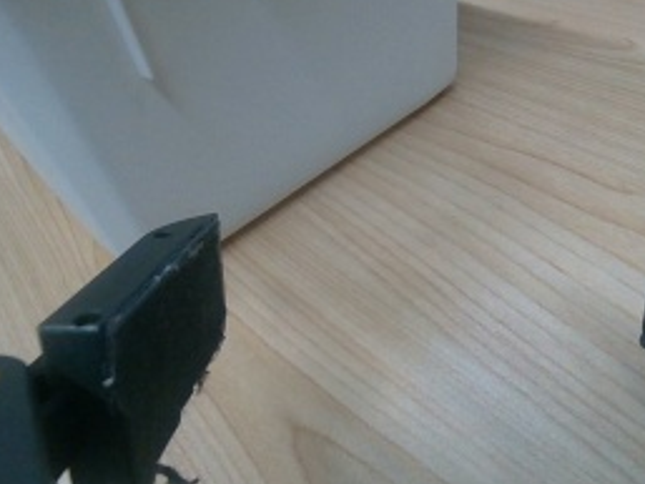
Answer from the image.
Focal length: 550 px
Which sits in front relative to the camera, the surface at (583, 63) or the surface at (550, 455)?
The surface at (550, 455)

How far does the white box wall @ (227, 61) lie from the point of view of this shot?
15.1 cm

